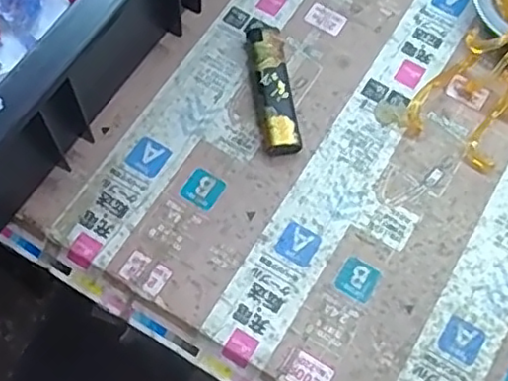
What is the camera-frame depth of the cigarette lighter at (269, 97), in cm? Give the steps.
Opposite edges: (259, 22), (283, 154)
Actual size across the line of sight ~ 7.7 cm
Apparent size = sqrt((283 - 259)**2 + (154 - 22)**2) = 134 px
Focal length ~ 650 px
Depth = focal length * actual size / apparent size = 650 * 7.7 / 134 = 37.4 cm
